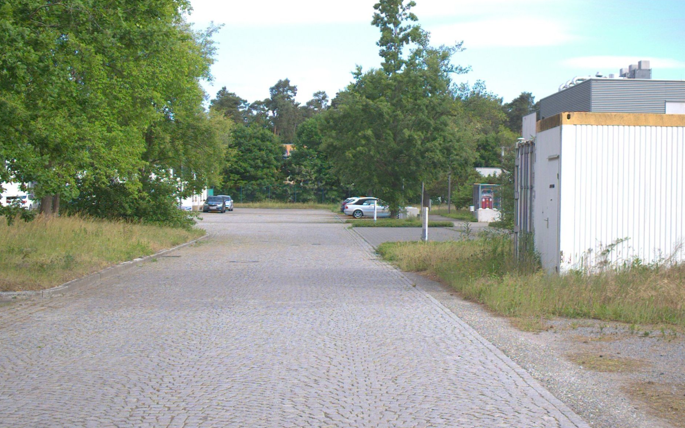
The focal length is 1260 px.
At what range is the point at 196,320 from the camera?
622 inches

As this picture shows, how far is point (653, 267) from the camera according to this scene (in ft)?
62.8

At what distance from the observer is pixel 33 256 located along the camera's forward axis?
2453cm

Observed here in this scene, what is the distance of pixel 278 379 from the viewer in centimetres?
1057

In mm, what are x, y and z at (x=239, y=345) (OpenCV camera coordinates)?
(-1065, 1352, 13063)

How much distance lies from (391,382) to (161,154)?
34958 millimetres

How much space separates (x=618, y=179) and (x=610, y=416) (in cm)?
1074

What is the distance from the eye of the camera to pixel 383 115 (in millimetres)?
72901

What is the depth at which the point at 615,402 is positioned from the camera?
9.56 meters

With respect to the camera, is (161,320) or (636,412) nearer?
(636,412)

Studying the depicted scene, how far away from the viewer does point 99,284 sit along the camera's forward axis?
22425mm

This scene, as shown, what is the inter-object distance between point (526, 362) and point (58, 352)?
15.0ft

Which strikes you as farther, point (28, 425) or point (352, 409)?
point (352, 409)

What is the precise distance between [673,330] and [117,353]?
6.44 metres

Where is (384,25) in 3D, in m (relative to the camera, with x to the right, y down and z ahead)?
(2.51, -11.19, 75.06)

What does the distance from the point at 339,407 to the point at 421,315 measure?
747 cm

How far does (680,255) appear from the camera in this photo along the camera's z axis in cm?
1925

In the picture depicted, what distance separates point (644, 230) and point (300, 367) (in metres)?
9.45

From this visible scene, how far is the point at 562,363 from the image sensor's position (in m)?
11.8

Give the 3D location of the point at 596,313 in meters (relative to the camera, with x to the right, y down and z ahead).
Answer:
(3.25, 1.26, 16.07)

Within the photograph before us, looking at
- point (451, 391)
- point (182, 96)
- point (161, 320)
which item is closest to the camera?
point (451, 391)

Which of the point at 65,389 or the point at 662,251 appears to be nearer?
the point at 65,389

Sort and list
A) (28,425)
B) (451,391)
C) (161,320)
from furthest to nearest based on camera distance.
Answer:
(161,320) > (451,391) > (28,425)
